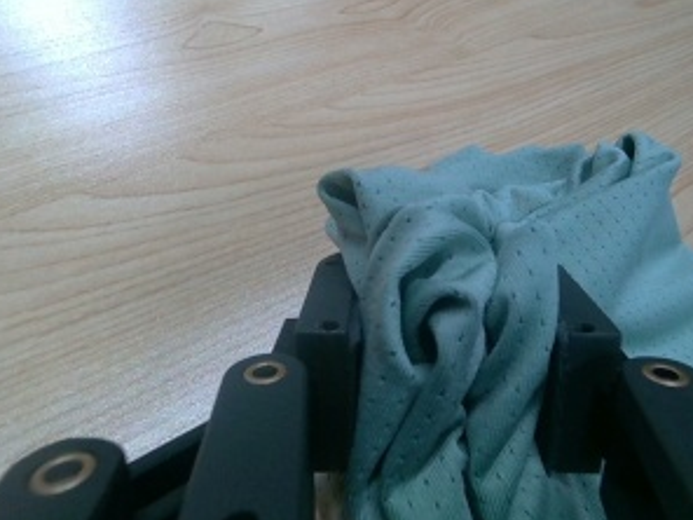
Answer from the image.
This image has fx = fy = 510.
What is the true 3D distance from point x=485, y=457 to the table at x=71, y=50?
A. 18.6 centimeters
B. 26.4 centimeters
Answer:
A
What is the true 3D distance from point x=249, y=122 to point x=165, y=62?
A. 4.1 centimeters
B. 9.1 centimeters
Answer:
A
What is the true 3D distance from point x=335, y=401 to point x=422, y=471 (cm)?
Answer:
1.9 centimeters
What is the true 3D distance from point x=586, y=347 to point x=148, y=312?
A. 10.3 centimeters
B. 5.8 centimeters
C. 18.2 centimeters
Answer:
A
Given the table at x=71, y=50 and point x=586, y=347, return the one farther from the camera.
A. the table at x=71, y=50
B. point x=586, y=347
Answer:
A
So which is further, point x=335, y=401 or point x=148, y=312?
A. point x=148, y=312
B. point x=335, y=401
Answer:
A
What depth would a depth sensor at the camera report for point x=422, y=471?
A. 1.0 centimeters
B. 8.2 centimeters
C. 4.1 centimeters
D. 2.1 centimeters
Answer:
B
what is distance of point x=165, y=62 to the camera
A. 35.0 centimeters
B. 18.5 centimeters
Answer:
B
